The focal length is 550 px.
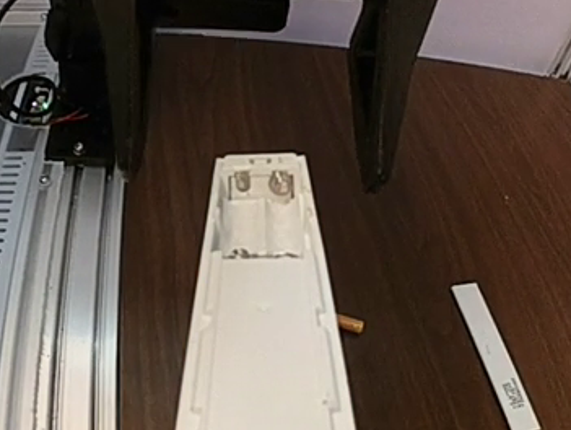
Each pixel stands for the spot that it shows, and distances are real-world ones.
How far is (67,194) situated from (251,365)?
42.4cm

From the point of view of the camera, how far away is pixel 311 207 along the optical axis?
0.480ft

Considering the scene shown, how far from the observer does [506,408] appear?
41.3cm

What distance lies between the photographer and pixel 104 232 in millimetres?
453

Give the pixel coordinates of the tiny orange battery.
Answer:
(353, 324)

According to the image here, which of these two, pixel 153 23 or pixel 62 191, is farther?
pixel 62 191

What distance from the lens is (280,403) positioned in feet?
0.277

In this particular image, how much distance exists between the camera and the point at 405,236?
522 mm

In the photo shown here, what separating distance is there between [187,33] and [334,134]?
24.6 centimetres

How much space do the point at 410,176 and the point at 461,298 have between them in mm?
155

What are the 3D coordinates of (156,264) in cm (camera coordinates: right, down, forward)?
(-10.5, 4.1, 44.3)

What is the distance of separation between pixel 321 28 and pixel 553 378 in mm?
529

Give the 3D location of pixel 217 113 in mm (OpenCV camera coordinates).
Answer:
(-73, -110, 587)

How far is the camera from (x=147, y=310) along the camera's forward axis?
0.414 m

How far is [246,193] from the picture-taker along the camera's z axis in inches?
6.40

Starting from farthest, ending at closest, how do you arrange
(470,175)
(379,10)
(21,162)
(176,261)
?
1. (470,175)
2. (21,162)
3. (176,261)
4. (379,10)

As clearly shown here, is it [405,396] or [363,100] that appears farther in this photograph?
[405,396]

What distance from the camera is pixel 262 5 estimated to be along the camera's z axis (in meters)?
0.190
